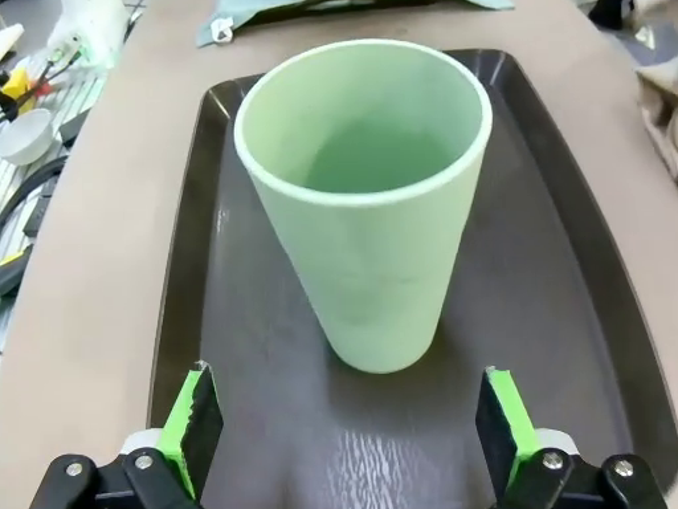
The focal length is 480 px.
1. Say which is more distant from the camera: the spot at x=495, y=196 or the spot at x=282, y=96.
spot at x=495, y=196
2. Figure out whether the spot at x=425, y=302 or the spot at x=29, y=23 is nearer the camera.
spot at x=425, y=302
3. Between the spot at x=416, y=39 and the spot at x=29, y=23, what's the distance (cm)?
392.3
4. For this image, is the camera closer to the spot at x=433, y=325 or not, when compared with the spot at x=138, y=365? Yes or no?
Yes.
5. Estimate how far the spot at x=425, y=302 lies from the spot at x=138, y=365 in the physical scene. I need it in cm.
19.9
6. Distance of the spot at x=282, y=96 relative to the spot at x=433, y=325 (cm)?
13.7
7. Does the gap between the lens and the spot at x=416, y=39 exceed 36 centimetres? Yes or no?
Yes.
